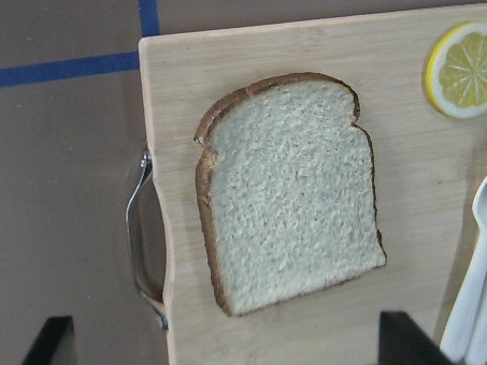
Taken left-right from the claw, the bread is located 4.5 centimetres to the right.
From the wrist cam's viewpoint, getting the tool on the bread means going up.
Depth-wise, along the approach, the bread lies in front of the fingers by 13.1 centimetres.
